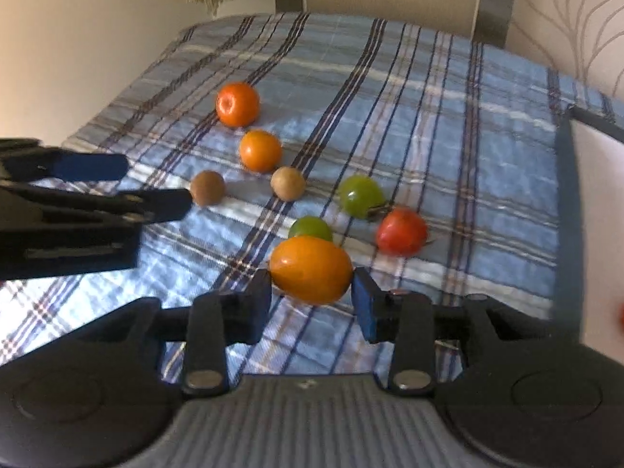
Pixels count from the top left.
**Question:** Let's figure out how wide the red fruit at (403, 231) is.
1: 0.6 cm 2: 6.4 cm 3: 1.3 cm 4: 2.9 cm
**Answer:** 4: 2.9 cm

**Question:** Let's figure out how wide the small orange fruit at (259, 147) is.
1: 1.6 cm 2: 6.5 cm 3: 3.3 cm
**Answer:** 3: 3.3 cm

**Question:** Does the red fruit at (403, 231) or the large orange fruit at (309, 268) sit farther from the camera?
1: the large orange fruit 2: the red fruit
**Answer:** 2: the red fruit

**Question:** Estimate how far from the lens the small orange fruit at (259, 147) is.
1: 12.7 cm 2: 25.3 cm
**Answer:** 2: 25.3 cm

